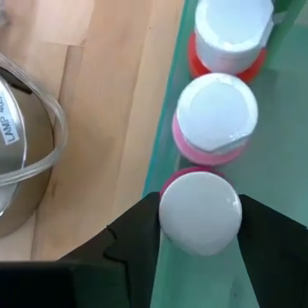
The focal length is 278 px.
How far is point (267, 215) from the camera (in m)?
0.085
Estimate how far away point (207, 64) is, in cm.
10.2
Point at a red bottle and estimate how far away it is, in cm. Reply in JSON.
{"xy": [233, 34], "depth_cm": 8.9}
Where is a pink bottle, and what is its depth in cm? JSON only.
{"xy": [215, 115], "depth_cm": 8.9}
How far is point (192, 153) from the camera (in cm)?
9.7
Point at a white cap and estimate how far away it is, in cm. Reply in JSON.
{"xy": [201, 212], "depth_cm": 8.8}
